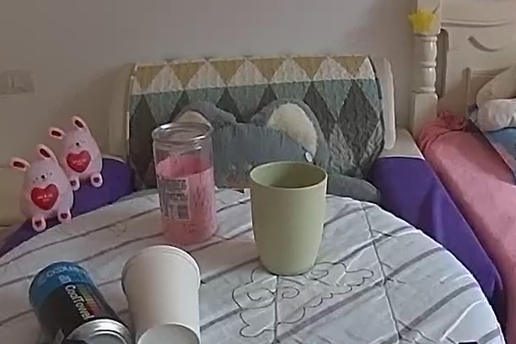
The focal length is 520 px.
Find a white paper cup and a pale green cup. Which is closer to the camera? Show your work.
White paper cup: pixel (163, 273), depth ~ 45.1 cm
Pale green cup: pixel (285, 193), depth ~ 50.8 cm
Depths: 45.1 < 50.8
Closer to the camera: white paper cup
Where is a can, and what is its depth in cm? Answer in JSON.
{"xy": [69, 303], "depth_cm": 40.6}
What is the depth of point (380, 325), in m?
0.47
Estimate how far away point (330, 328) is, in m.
0.47
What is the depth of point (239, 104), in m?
1.32
